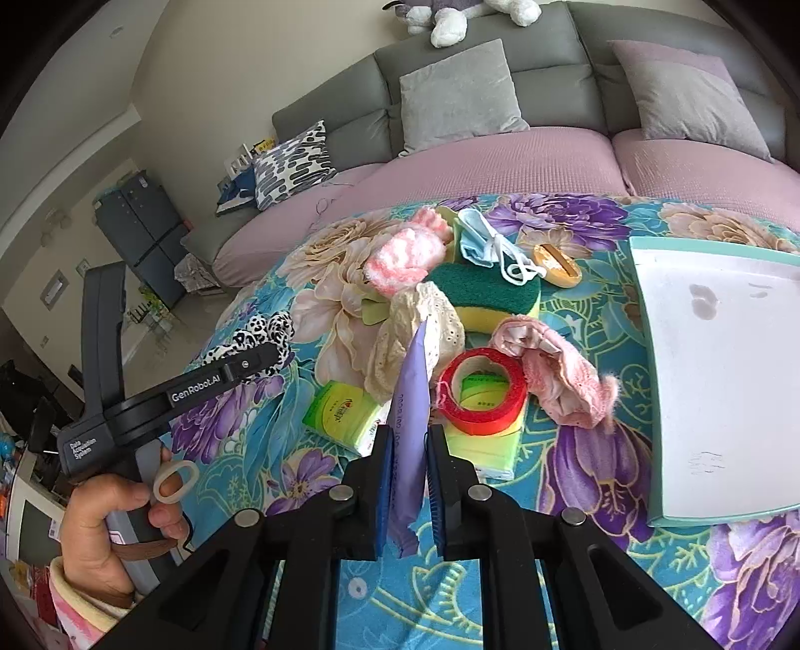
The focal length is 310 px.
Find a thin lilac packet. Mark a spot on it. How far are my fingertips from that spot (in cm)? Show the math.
Where the fingertips would meet: at (407, 438), depth ≈ 12.9 cm
Thin lilac packet: at (413, 400), depth ≈ 11.5 cm
Forward = object depth - fingertip depth = 11.5 - 12.9 = -1.4 cm
Right of the fingertips ≈ 0.2 cm
Down from the fingertips ≈ -1.9 cm
Distance = √(forward² + right² + down²) = √((-1.4)² + 0.2² + (-1.9)²) = 2.4 cm
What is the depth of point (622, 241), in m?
0.245
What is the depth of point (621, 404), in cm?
16.2
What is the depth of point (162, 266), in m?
2.772
